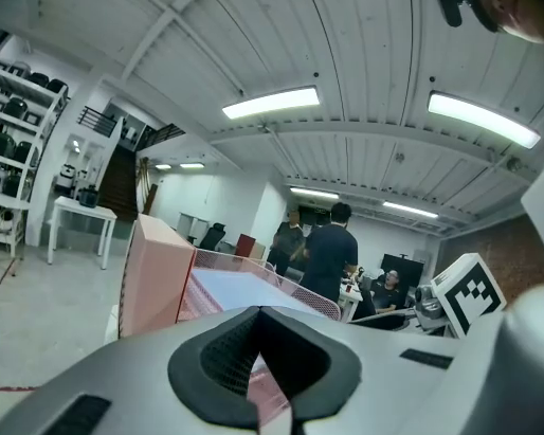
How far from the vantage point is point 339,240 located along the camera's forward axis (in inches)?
55.31

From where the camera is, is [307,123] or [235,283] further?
[307,123]

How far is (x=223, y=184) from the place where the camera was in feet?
14.088

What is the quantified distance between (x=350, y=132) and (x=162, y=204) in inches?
242.01

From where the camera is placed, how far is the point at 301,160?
3372mm

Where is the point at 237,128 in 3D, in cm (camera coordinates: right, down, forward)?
(-62.5, -169.7, 279.0)

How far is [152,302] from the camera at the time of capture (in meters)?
0.140

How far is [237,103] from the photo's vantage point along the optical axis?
64.64 inches

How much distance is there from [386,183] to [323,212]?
2.238 m

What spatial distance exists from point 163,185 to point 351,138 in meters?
6.372

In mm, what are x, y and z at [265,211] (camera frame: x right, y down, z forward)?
(-169, -160, 3961)

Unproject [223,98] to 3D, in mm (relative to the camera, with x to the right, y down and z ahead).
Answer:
(-697, -1828, 2083)

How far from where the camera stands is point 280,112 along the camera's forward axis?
2152mm

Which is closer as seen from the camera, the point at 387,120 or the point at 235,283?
the point at 235,283

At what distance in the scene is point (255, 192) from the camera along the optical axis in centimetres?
383.9

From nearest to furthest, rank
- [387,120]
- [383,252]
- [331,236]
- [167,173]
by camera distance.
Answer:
[331,236] < [387,120] < [383,252] < [167,173]

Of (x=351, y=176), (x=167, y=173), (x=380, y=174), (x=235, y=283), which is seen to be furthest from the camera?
(x=167, y=173)

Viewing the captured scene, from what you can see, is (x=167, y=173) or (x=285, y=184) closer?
(x=285, y=184)

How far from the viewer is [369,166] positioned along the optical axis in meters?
2.717

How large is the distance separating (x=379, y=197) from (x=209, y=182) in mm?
4512

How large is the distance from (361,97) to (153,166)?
632.1 cm

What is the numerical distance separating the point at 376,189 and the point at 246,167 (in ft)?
10.607

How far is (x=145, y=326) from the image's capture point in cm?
13.3
